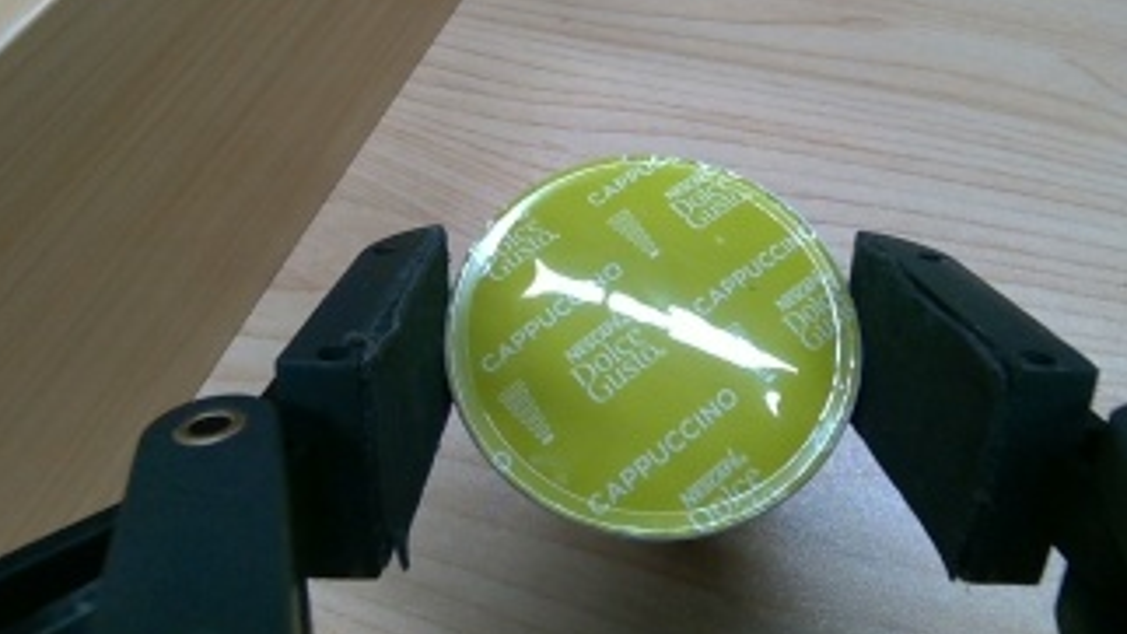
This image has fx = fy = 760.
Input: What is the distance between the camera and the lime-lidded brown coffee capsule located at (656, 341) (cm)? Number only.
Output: 8.6
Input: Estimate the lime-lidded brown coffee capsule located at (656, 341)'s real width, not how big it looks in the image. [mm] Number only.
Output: 47
